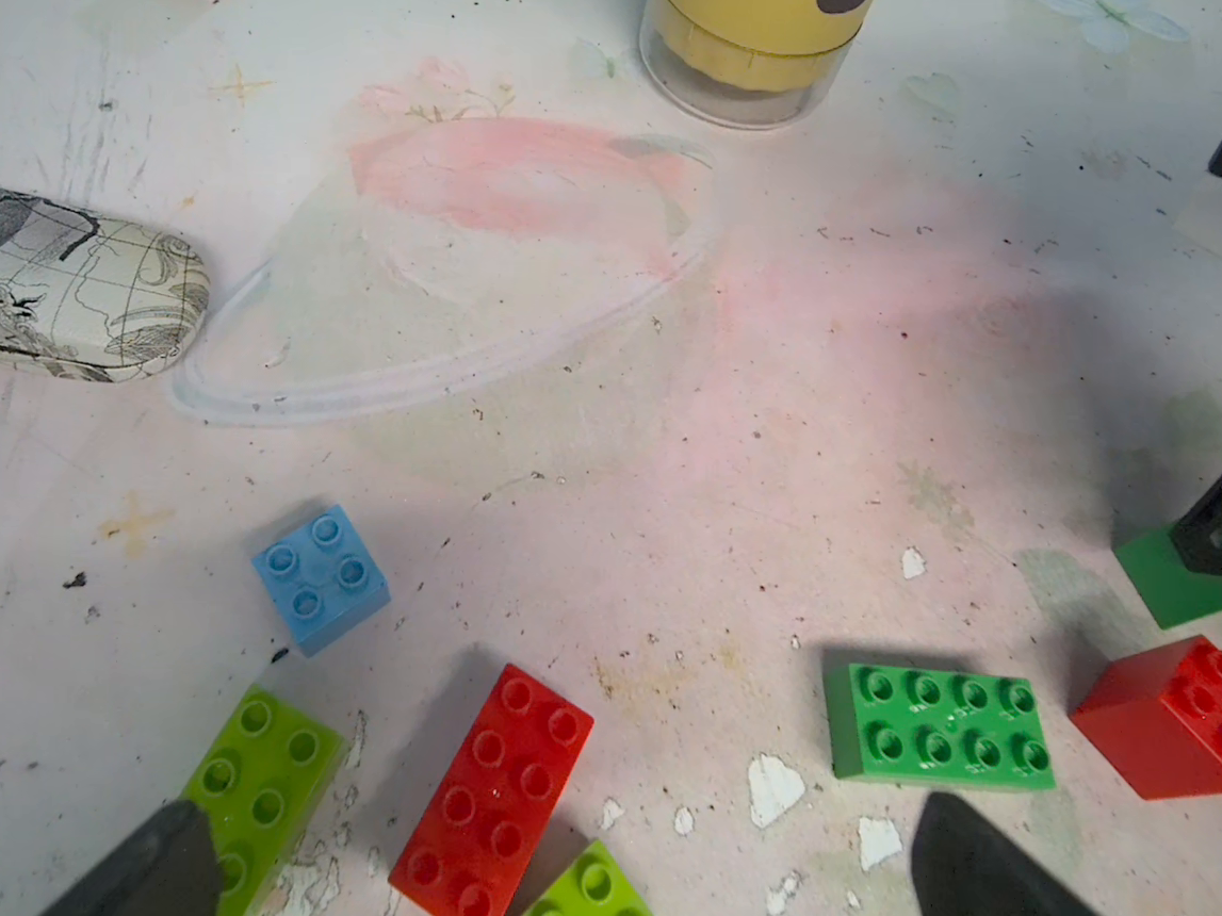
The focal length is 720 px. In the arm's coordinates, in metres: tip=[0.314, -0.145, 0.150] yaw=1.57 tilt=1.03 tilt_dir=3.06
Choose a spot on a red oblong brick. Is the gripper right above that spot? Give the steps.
Red oblong brick: at (493, 804)
Spot straight below the gripper: (498, 839)
Error right in the image ≈ -0.002 m
Error up in the image ≈ 0.008 m
Image right, in the arm's axes = (cos(yaw), sin(yaw)) = (cos(1.57), sin(1.57)) = (0.001, 1.000)
Image up, in the arm's axes = (-sin(yaw), cos(yaw)) = (-1.000, 0.001)
Move = error right * image right + error up * image up = -0.002 * (0.001, 1.000) + 0.008 * (-1.000, 0.001) = (-0.008, -0.002) m
New position = tip + move = (0.314, -0.145) + (-0.008, -0.002) = (0.306, -0.147) m
Length of the move = sqrt((-0.008)^2 + (-0.002)^2) = 0.008 m
Lined up (within 0.02 m)? 0.008 < 0.02, so yes
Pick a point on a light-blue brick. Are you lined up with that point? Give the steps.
Light-blue brick: at (319, 578)
Spot straight below the gripper: (498, 839)
Error right in the image ≈ -0.060 m
Error up in the image ≈ 0.068 m
Image right, in the arm's axes = (cos(yaw), sin(yaw)) = (cos(1.57), sin(1.57)) = (0.001, 1.000)
Image up, in the arm's axes = (-sin(yaw), cos(yaw)) = (-1.000, 0.001)
Move = error right * image right + error up * image up = -0.060 * (0.001, 1.000) + 0.068 * (-1.000, 0.001) = (-0.068, -0.060) m
New position = tip + move = (0.314, -0.145) + (-0.068, -0.060) = (0.246, -0.205) m
Length of the move = sqrt((-0.068)^2 + (-0.060)^2) = 0.091 m
Lined up (within 0.02 m)? 0.091 >= 0.02, so no
